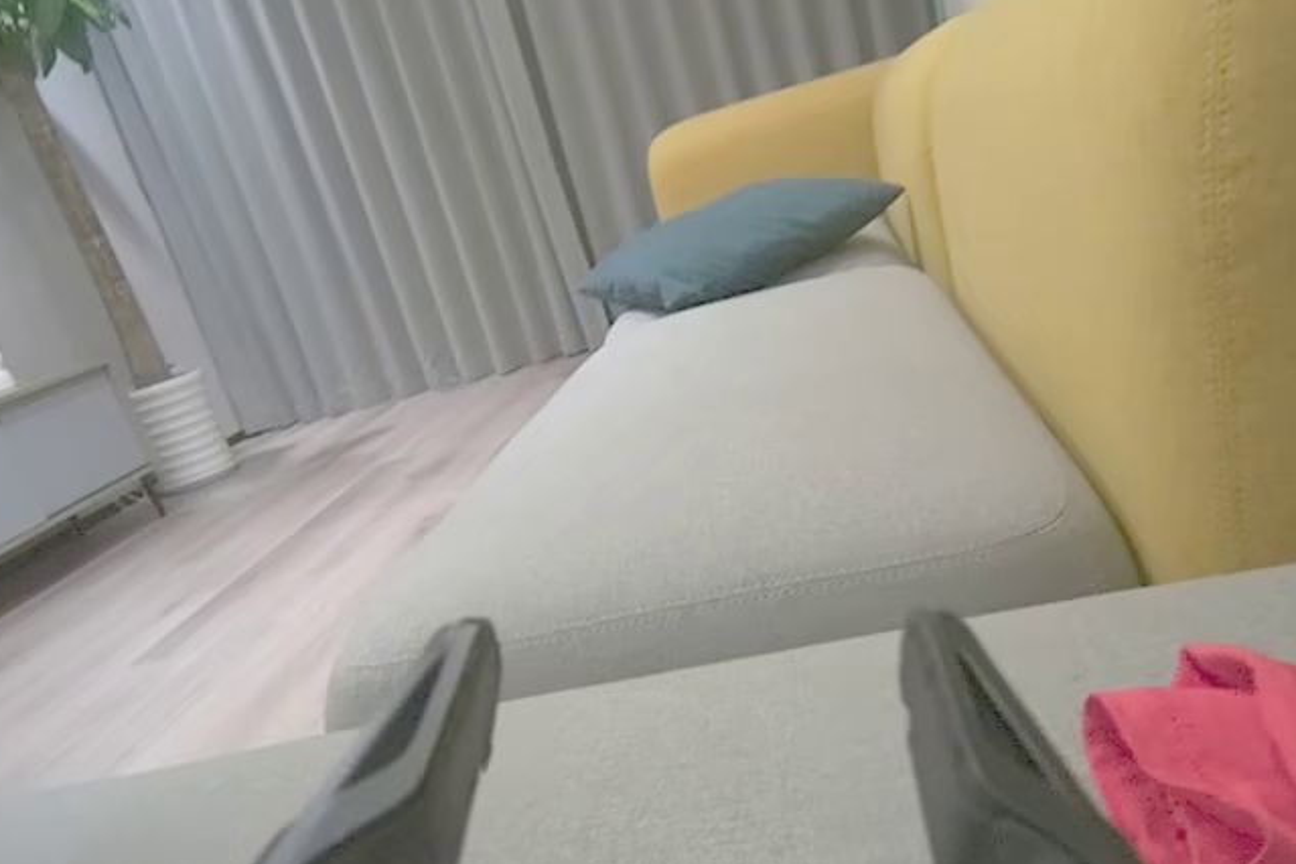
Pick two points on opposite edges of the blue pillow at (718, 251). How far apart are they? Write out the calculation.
Real size ≈ 53.5 cm
Edge pixels: (602, 299), (886, 183)
Apparent size = √((886 - 602)² + (299 - 183)²) = 307 px
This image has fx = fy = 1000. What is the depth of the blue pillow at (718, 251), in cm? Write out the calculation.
Depth = focal length × real size / apparent size = 1000 × 53.5 / 307 = 174.3 cm
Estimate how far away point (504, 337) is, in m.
3.94
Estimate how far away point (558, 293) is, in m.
3.85
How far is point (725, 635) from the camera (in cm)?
62.1
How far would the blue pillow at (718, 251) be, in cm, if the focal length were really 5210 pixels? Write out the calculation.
Depth = focal length × real size / apparent size = 5210 × 53.5 / 307 = 907.9 cm
